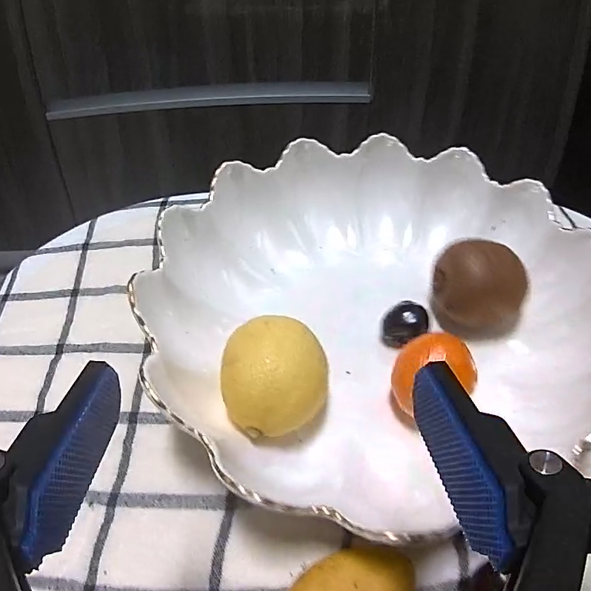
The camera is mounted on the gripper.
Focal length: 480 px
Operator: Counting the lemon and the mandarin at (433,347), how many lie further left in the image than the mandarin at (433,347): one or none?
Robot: One.
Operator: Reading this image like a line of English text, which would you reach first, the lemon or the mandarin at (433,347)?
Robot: The lemon.
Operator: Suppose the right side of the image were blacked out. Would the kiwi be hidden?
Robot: Yes.
